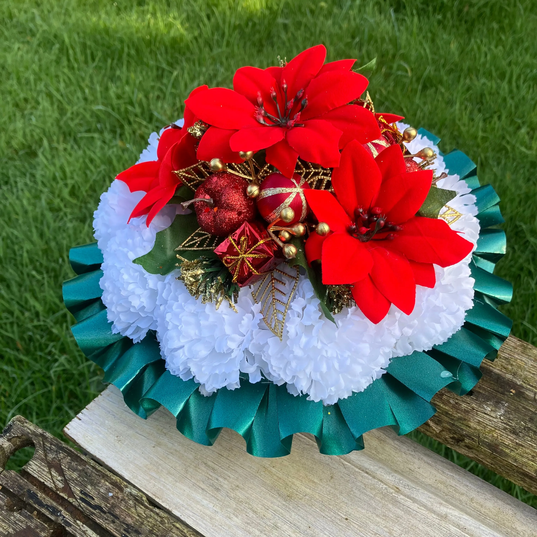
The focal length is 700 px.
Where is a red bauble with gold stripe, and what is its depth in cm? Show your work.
Position in the image: (282, 197)
Edge pixels: (255, 200), (309, 187)
Size in pixels = √((309 − 255)² + (200 − 187)²) = 56 px
Actual size ≈ 3.5 cm
Distance from the camera = focal length × actual size ÷ size in pixels = 700 × 3.5 ÷ 56 = 43.8 cm
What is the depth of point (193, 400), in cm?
49.2
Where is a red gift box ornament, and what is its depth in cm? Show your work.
Position in the image: (249, 253)
Edge pixels: (228, 269), (270, 237)
Size in pixels = √((270 − 228)² + (269 − 237)²) = 53 px
Actual size ≈ 3.3 cm
Distance from the camera = focal length × actual size ÷ size in pixels = 700 × 3.3 ÷ 53 = 43.6 cm
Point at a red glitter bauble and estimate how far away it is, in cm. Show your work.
Position in the image: (223, 204)
Edge pixels: (216, 235), (231, 173)
Size in pixels = √((231 − 216)² + (235 − 173)²) = 64 px
Actual size ≈ 4.0 cm
Distance from the camera = focal length × actual size ÷ size in pixels = 700 × 4.0 ÷ 64 = 43.8 cm
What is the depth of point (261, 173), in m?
0.454
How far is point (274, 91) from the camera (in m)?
0.470
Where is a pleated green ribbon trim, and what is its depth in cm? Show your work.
Position in the image: (275, 403)
Edge pixels: (105, 380), (507, 335)
Size in pixels = √((507 − 105)² + (380 − 335)²) = 405 px
Actual size ≈ 28.6 cm
Distance from the camera = focal length × actual size ÷ size in pixels = 700 × 28.6 ÷ 405 = 49.4 cm
